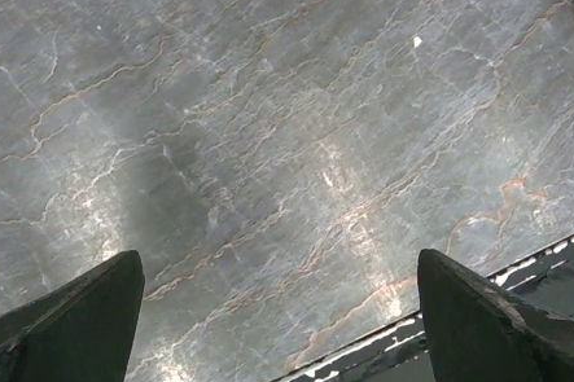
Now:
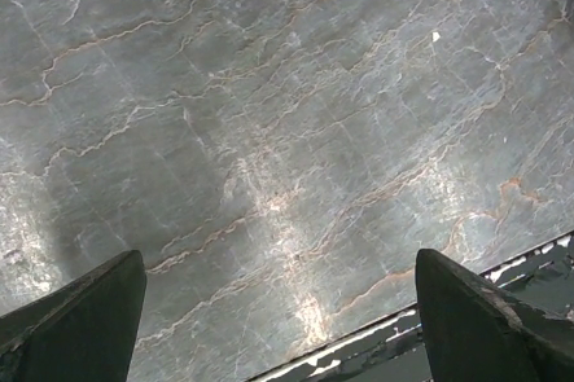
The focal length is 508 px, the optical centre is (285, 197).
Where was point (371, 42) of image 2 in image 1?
[346, 57]
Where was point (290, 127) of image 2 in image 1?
[269, 152]
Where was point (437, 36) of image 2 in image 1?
[418, 42]
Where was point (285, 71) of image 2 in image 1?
[259, 98]
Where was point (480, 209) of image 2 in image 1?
[479, 213]
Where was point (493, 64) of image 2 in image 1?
[484, 61]
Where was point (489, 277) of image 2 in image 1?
[494, 281]
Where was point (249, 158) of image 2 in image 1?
[231, 186]
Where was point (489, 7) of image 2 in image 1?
[475, 2]
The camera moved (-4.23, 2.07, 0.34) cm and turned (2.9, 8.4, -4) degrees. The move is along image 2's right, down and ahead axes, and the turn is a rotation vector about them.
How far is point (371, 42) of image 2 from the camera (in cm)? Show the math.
Same point in image 1: (346, 57)
Lens distortion: small
Without the rotation = (346, 57) rotated by (-2.9, -8.4, 4) degrees = (280, 87)
Parallax in x = 280 − 371 = -91 px
Pixels from centre = 280 − 285 = -5 px
Depth = (focal length × move right − pixels from centre × move ahead) / parallax = (508 × (-4.23) − (-5) × 0.34) / (-91) = (-2148.84 − (-1.7)) / (-91) = -2147.14 / (-91) = 23.6 cm
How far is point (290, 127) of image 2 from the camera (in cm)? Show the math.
Same point in image 1: (269, 152)
Lens distortion: small
Without the rotation = (269, 152) rotated by (-2.9, -8.4, 4) degrees = (196, 174)
Parallax in x = 196 − 290 = -94 px
Pixels from centre = 196 − 285 = -89 px
Depth = (focal length × move right − pixels from centre × move ahead) / parallax = (508 × (-4.23) − (-89) × 0.34) / (-94) = (-2148.84 − (-30.26)) / (-94) = -2118.58 / (-94) = 22.5 cm
